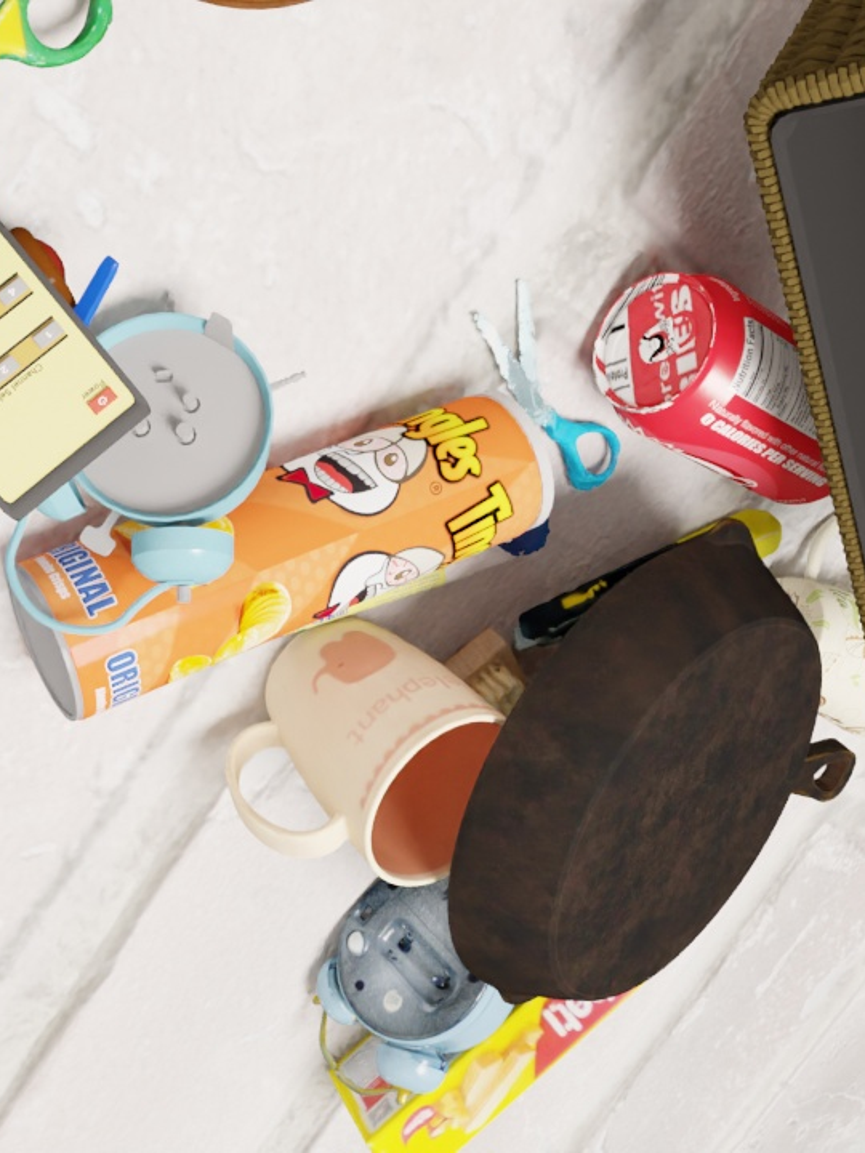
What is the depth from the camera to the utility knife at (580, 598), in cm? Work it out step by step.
Opposite edges: (514, 629), (779, 524)
Actual span across the line of sight ≈ 14.4 cm
Span in pixels = √((779 − 514)² + (629 − 524)²) = 285 px
Focal length ≈ 1470 px
Depth = focal length × actual span / span in pixels = 1470 × 14.4 / 285 = 74.3 cm
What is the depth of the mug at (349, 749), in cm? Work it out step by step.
Opposite edges: (236, 736), (463, 818)
Actual span across the line of sight ≈ 10.3 cm
Span in pixels = √((463 − 236)² + (818 − 736)²) = 241 px
Depth = focal length × actual span / span in pixels = 1470 × 10.3 / 241 = 62.8 cm
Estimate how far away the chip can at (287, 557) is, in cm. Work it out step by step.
Opposite edges: (19, 629), (555, 471)
Actual span across the line of sight ≈ 21.9 cm
Span in pixels = √((555 − 19)² + (629 − 471)²) = 559 px
Depth = focal length × actual span / span in pixels = 1470 × 21.9 / 559 = 57.6 cm
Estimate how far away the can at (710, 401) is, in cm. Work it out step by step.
Opposite edges: (590, 352), (826, 472)
Actual span across the line of sight ≈ 12.1 cm
Span in pixels = √((826 − 590)² + (472 − 352)²) = 265 px
Depth = focal length × actual span / span in pixels = 1470 × 12.1 / 265 = 67.1 cm
